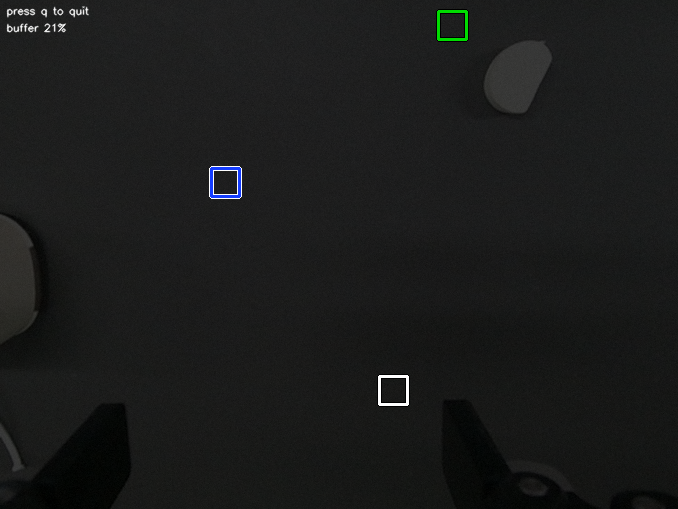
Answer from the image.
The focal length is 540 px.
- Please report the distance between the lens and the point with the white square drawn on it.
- Approximately 58.1 centimeters
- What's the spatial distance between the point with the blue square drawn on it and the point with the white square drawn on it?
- Approximately 27.9 centimeters
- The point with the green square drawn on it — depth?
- Approximately 48.3 centimeters
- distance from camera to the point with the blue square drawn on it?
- Approximately 52.6 centimeters
